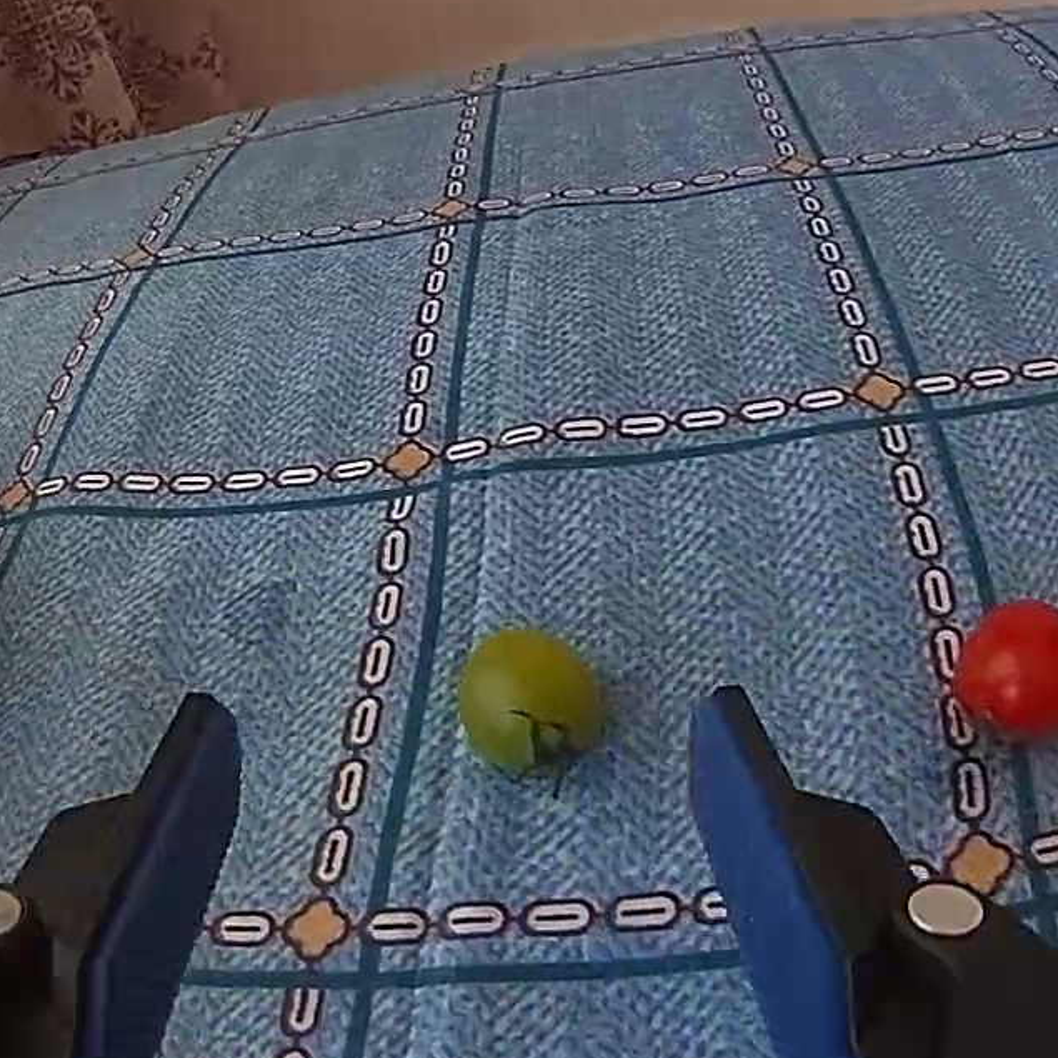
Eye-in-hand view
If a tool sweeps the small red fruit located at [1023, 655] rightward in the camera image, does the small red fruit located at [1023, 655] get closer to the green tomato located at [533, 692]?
no
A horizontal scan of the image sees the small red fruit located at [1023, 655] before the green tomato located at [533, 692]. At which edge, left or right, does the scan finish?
left
